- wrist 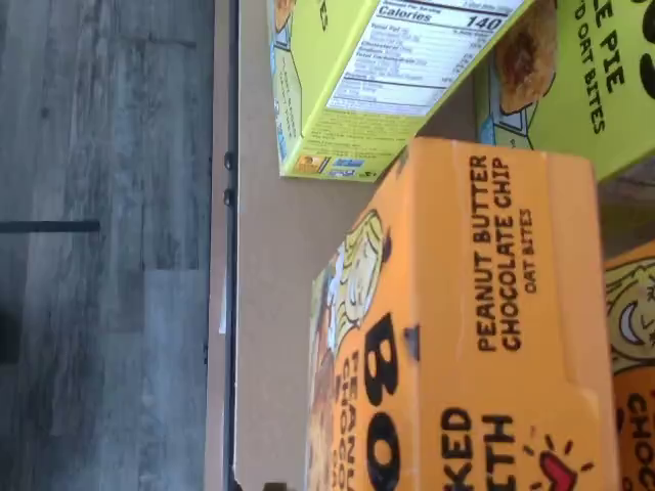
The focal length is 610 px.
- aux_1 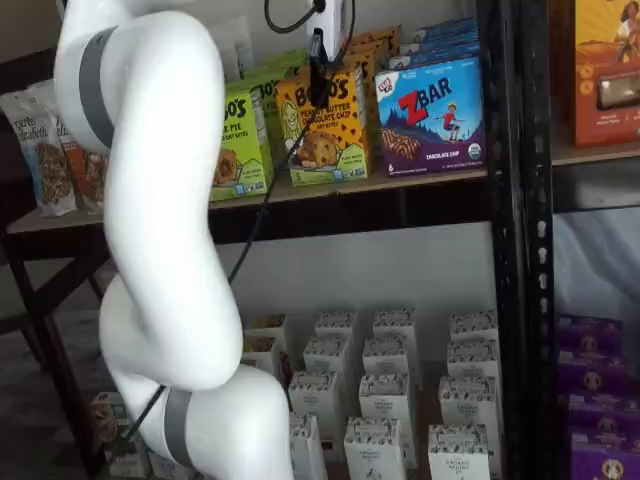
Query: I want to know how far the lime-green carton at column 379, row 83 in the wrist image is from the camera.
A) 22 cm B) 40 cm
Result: A
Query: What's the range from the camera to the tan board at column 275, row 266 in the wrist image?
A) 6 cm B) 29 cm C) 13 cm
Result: B
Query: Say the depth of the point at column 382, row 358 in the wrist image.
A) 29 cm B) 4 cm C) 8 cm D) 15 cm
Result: D
